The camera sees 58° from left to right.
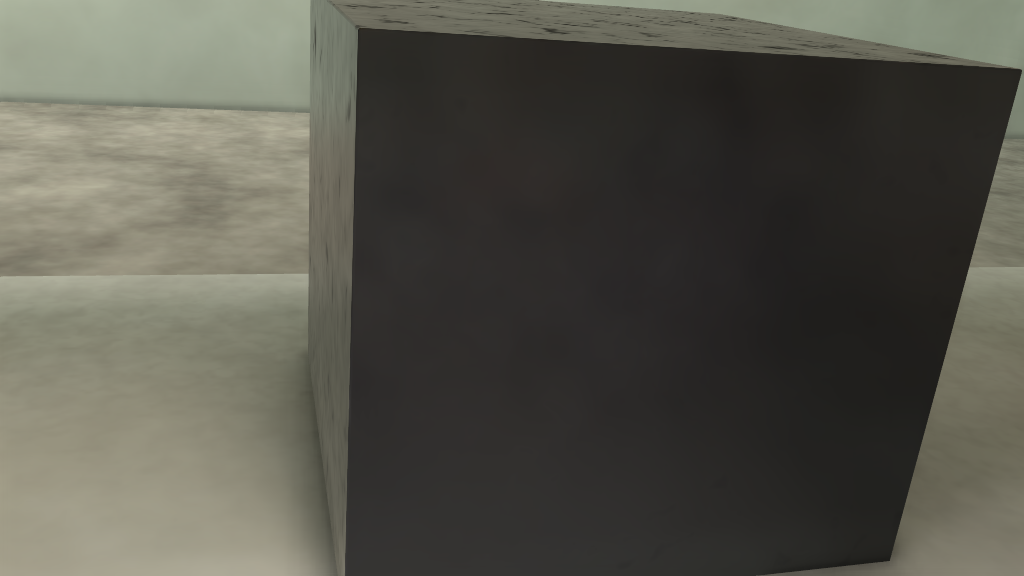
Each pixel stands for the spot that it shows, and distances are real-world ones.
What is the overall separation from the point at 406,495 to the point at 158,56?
2.792 metres

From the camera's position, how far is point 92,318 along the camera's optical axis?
125.4 cm

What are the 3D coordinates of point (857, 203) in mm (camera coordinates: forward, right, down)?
(725, 274, -67)

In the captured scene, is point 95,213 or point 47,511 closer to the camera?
point 47,511

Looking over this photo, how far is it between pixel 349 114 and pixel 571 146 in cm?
15.7

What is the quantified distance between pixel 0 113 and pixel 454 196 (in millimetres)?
2741

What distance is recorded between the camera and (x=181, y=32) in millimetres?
3085

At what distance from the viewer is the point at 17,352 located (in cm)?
114.0

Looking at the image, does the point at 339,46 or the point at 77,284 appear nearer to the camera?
the point at 339,46

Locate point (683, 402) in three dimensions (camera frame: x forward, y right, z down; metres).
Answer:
(0.750, 0.141, 0.094)

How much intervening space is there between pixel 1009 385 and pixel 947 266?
25.53 inches

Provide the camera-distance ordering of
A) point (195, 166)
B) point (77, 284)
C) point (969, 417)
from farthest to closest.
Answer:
point (195, 166)
point (77, 284)
point (969, 417)

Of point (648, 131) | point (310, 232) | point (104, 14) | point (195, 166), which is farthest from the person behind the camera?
point (104, 14)

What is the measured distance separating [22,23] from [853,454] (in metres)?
3.021

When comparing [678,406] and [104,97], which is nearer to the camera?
[678,406]

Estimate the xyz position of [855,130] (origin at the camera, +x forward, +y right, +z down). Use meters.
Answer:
(0.701, 0.263, -0.121)

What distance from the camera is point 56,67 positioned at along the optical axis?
3025mm

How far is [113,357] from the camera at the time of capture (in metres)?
1.149

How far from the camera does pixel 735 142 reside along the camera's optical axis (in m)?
0.678

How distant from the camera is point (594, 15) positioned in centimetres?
92.0

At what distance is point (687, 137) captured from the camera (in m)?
0.666

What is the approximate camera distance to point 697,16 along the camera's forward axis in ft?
3.522

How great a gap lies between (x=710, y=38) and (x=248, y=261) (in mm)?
1230
